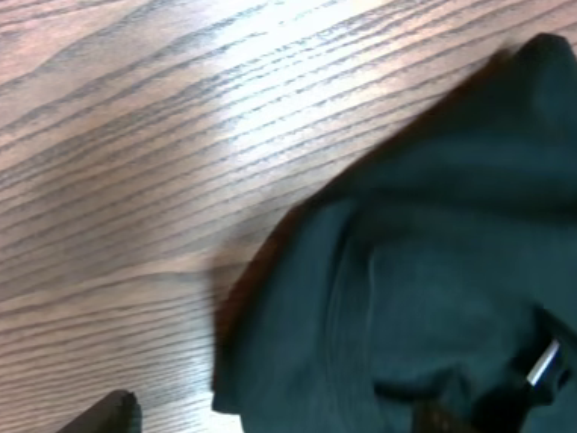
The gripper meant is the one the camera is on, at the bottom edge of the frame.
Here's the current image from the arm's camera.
Work out how far the gripper fingertips are from the garment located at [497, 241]. No need to be exact. Use a full sentence.
Answer: The distance from the fingertips to the garment is 20 cm.
